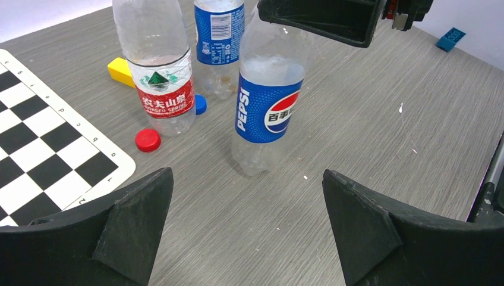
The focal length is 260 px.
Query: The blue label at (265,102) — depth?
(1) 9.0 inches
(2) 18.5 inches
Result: 1
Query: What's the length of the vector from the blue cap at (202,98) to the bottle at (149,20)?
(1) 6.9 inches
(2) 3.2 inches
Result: 1
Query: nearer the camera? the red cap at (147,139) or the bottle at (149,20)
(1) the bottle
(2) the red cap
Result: 1
